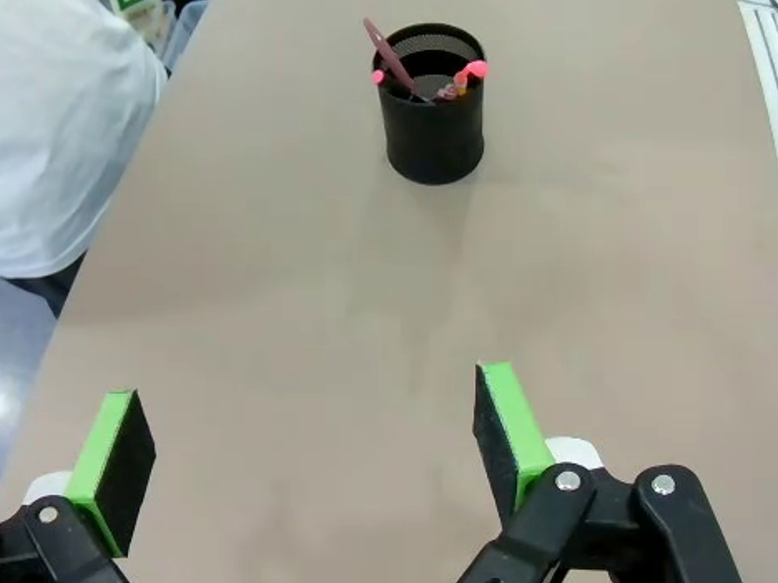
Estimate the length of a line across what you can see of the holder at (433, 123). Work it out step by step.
Real size ≈ 12.6 cm
Edges: (430, 24), (430, 183)
Size in pixels = 183 - 24 = 159 px
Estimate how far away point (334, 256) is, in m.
0.47
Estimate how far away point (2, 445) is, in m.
1.47
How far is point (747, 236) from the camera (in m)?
0.39
